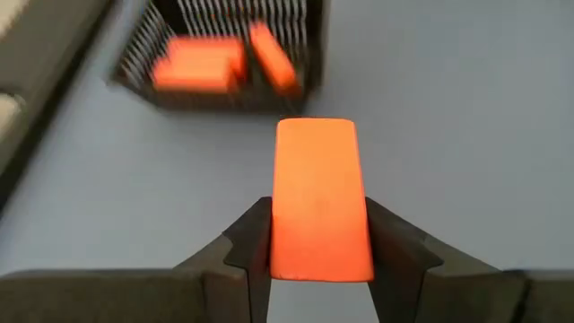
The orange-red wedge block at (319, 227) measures 2.9cm across.
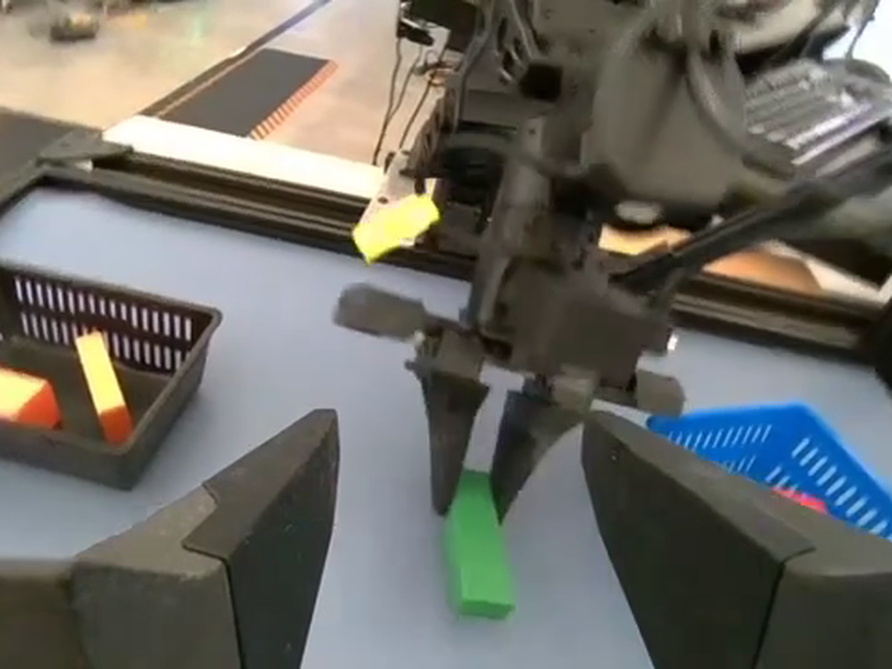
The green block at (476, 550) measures 2.7cm across.
